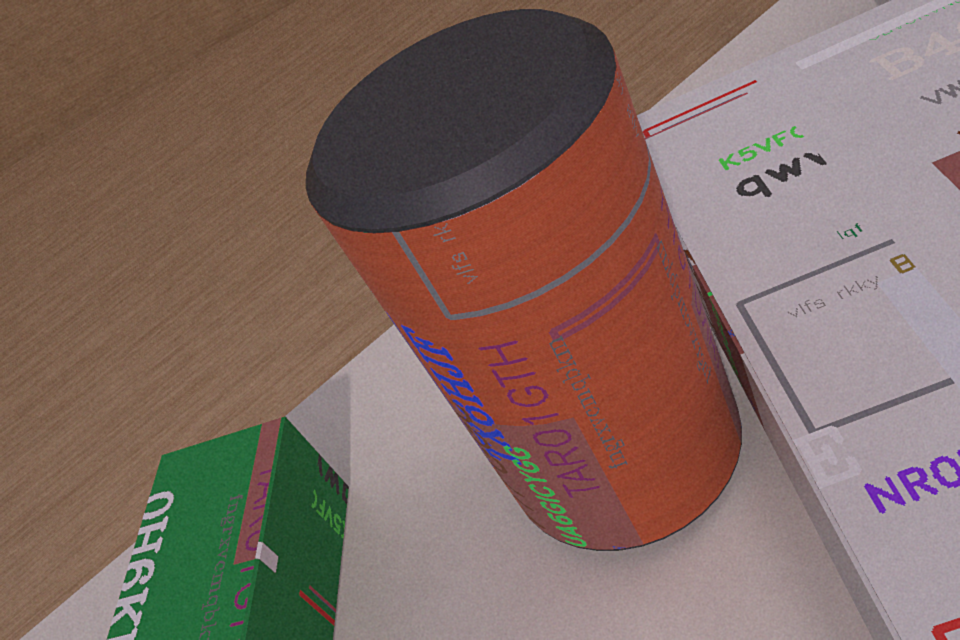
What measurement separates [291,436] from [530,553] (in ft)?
0.252

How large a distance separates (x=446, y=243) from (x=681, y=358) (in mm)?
67

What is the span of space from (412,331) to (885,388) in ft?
0.337

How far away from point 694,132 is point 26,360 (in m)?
2.286

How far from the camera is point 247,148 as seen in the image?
254.2 cm

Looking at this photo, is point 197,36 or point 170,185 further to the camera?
point 197,36

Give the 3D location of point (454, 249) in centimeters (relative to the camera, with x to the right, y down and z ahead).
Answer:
(-0.4, -1.2, 15.5)

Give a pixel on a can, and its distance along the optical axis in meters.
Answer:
[536, 271], 0.160 meters

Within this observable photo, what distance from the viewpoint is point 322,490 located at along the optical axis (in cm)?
26.5

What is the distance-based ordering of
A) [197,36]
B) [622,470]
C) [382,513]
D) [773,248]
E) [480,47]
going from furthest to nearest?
1. [197,36]
2. [382,513]
3. [773,248]
4. [622,470]
5. [480,47]

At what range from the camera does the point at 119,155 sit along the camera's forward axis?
291.3 cm

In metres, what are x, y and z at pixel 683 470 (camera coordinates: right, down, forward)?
(0.048, 0.036, 0.209)

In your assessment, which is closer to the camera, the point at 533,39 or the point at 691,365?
the point at 533,39

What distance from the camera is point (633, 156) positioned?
0.546 feet

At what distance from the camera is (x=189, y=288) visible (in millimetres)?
2130

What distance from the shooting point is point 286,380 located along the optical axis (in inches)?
68.15

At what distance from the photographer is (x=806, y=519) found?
0.702 ft

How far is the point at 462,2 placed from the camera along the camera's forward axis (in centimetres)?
262.9
